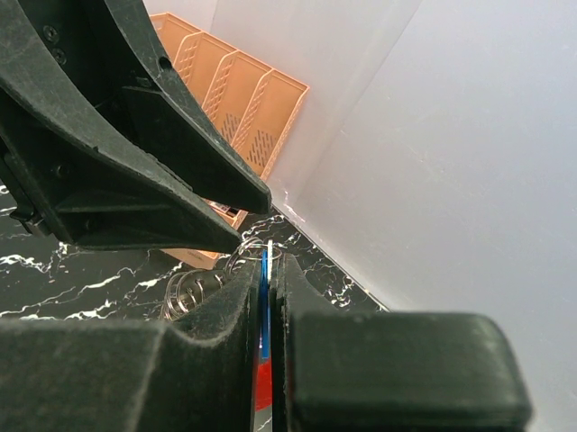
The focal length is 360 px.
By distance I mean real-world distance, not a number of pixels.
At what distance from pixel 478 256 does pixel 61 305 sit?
2.215ft

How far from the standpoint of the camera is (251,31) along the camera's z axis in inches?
30.69

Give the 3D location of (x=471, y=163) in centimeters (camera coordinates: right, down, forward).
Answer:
(30.9, -9.5, 59.9)

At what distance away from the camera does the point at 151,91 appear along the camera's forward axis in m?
0.157

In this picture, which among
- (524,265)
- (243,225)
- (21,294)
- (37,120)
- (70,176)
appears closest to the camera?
(37,120)

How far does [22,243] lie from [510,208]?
0.777 metres

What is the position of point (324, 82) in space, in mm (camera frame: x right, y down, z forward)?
(71, -278, 716)

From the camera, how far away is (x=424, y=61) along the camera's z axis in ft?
1.963

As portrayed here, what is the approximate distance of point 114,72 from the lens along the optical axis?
6.21 inches

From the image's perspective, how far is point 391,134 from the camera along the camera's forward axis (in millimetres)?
665

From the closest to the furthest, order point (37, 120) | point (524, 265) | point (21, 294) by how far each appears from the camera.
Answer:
point (37, 120) → point (21, 294) → point (524, 265)

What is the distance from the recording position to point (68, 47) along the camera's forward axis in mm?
141

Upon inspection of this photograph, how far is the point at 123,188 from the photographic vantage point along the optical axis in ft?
0.498

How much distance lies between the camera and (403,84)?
0.628m

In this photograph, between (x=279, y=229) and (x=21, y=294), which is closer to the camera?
(x=21, y=294)

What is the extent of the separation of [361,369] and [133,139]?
17.8 cm

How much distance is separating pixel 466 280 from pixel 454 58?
15.36 inches

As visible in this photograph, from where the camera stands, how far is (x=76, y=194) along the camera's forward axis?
155 mm

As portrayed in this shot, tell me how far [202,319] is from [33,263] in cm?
56.8

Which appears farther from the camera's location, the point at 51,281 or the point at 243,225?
the point at 243,225

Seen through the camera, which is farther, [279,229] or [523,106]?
[279,229]

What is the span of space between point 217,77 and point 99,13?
58.0 centimetres

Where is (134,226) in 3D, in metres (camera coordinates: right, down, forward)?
(-0.073, 0.003, 0.168)
